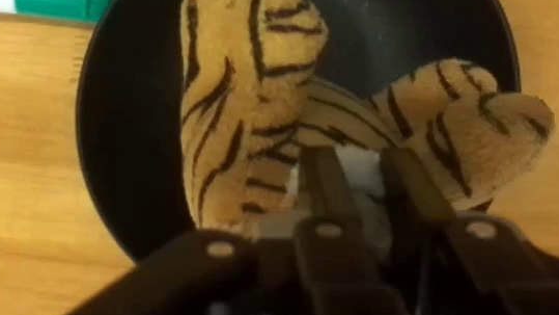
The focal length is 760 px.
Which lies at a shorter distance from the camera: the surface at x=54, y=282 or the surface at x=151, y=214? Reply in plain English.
Measured from the camera, the closer of the surface at x=54, y=282 and the surface at x=151, y=214 is the surface at x=151, y=214.
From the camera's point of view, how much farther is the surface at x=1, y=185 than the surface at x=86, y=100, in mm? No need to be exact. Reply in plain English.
Depth-wise, the surface at x=1, y=185 exceeds the surface at x=86, y=100 by 68 millimetres.
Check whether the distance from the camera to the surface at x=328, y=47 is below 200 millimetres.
No.
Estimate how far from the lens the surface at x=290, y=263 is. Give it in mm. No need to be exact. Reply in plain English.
Seen from the camera, the surface at x=290, y=263 lies at a depth of 128 millimetres.
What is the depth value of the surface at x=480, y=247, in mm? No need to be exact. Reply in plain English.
The camera sees the surface at x=480, y=247 at a depth of 126 millimetres.
